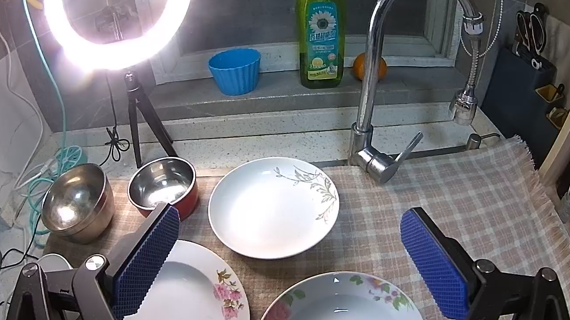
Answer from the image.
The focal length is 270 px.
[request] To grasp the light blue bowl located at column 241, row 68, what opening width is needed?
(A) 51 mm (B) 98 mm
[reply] (B) 98 mm
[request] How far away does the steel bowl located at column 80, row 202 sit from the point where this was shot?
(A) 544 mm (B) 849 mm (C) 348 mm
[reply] (C) 348 mm
